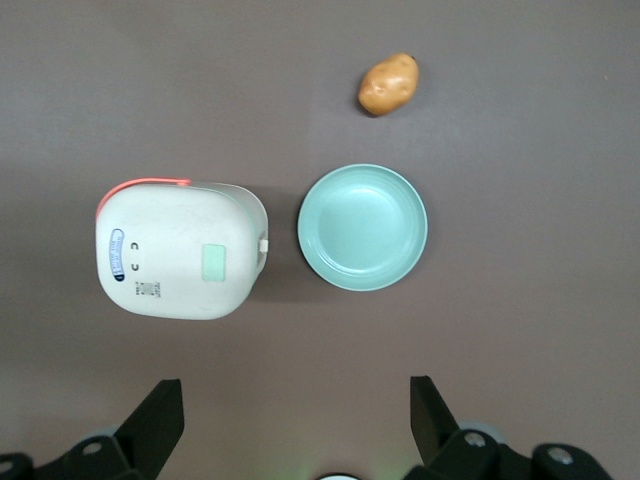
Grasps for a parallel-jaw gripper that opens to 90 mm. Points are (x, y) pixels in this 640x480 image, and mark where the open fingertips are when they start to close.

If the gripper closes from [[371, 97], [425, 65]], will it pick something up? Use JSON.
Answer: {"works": false, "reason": "finger_hits_object"}

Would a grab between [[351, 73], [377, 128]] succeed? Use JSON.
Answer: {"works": false, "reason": "slips"}

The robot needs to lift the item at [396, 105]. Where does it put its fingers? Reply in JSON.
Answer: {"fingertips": [[374, 59], [401, 114]]}

